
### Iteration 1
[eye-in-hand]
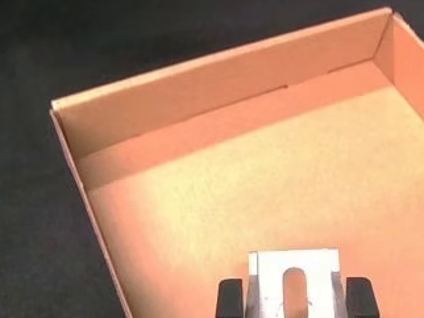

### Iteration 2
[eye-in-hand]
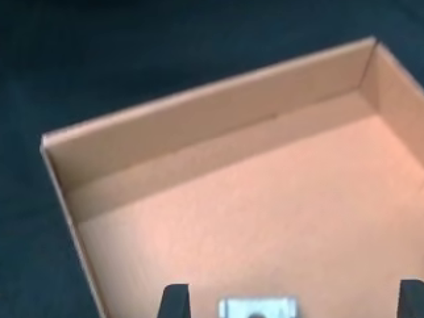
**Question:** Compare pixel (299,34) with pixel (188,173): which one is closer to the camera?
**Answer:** Pixel (188,173).

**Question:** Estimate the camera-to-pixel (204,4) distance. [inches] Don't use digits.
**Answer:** Fifteen inches.

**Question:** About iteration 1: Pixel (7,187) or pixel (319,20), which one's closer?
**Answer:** Pixel (7,187).

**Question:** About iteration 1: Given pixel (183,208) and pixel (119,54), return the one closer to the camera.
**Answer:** Pixel (183,208).

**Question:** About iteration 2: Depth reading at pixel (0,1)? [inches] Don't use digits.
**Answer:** Fourteen inches.

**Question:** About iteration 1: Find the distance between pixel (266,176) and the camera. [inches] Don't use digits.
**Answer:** Eleven inches.

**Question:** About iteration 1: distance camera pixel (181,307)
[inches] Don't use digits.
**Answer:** Nine inches.

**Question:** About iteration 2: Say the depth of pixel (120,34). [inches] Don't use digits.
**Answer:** Fourteen inches.

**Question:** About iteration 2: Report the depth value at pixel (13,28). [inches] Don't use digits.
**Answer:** Fourteen inches.

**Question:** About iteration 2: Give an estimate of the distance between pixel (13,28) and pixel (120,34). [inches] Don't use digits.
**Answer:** Three inches.

